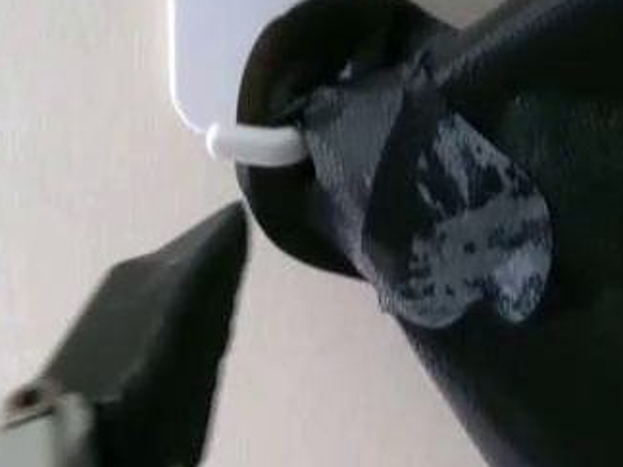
Depth of the surface at (345,125) from the viewer?
1. 13.1 centimeters 2. 19.4 centimeters 3. 28.9 centimeters
Answer: 1
Let me know whether the surface at (356,18) is farther from the camera than 30 centimeters.
1. No 2. Yes
Answer: 1
Now determine: the surface at (422,154) or the surface at (137,204), which is farther from the camera?
1. the surface at (137,204) 2. the surface at (422,154)
Answer: 1
Is the surface at (470,75) less than 6 centimeters out from the lens?
1. Yes 2. No
Answer: 2
Okay, the surface at (170,45) versus the surface at (348,143): which one's closer to the camera?
1. the surface at (348,143) 2. the surface at (170,45)
Answer: 1
Based on this photo, what's the distance between the surface at (170,45) and the surface at (137,204)?
1. 5.0 centimeters 2. 2.7 centimeters
Answer: 1
